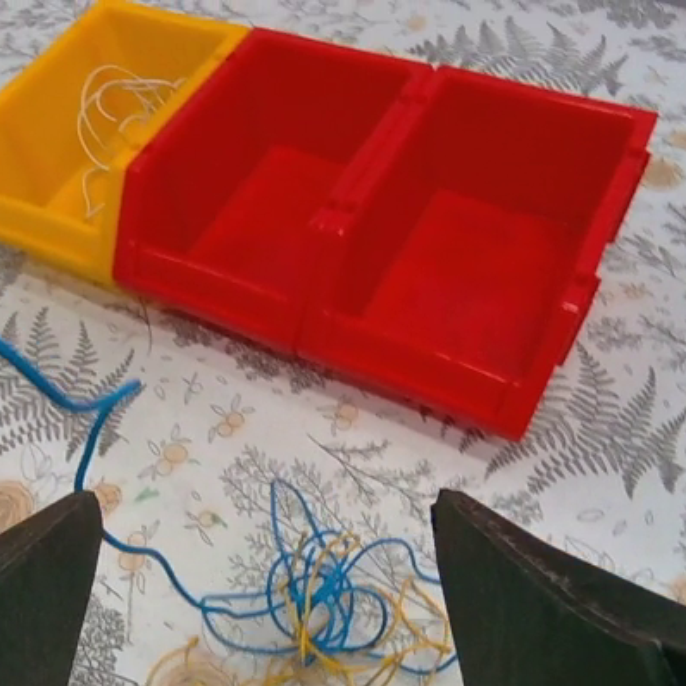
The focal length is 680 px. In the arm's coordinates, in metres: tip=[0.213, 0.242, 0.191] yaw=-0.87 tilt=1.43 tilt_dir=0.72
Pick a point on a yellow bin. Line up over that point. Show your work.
Yellow bin: pixel (142, 47)
Spot straight below the gripper: (321, 676)
Error right in the image ≈ -0.105 m
Error up in the image ≈ 0.398 m
Image right, in the arm's axes = (cos(yaw), sin(yaw)) = (cos(-0.87), sin(-0.87)) = (0.645, -0.764)
Image up, in the arm's axes = (-sin(yaw), cos(yaw)) = (0.764, 0.645)
Move = error right × image right + error up × image up = -0.105 × (0.645, -0.764) + 0.398 × (0.764, 0.645) = (0.236, 0.337) m
Target = tip + move = (0.213, 0.242) + (0.236, 0.337) = (0.449, 0.579) m
Distance to move = √(0.236² + 0.337²) = 0.411 m
Lined up to begin with (within 0.02 m)? 0.411 ≥ 0.02, so no
